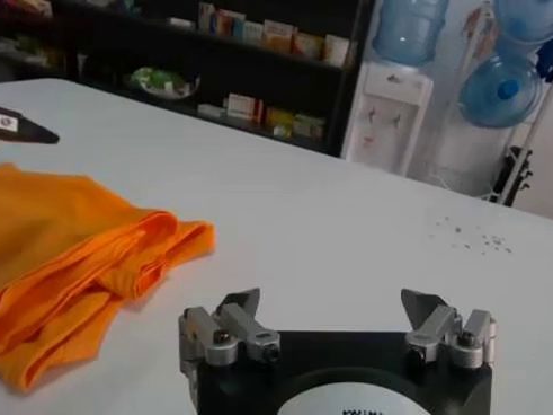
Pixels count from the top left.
(1) Measured from the camera, is point (x=201, y=114) farther than the shirt at (x=73, y=271)? (Y/N)
Solution: Y
(2) When you look at this picture and think about how far things are from the camera, which would you say is nearer, point (x=32, y=335) or point (x=215, y=42)?
Solution: Point (x=32, y=335)
(3) Looking from the camera, how much further away is point (x=380, y=124) than point (x=54, y=300)?
Solution: About 126.6 centimetres
(4) Which sits further from the lens, point (x=456, y=133) or point (x=447, y=194)?
Solution: Point (x=456, y=133)
(5) Please determine how far apart point (x=215, y=42) and the shirt at (x=73, y=271) are.
Solution: About 193.2 centimetres
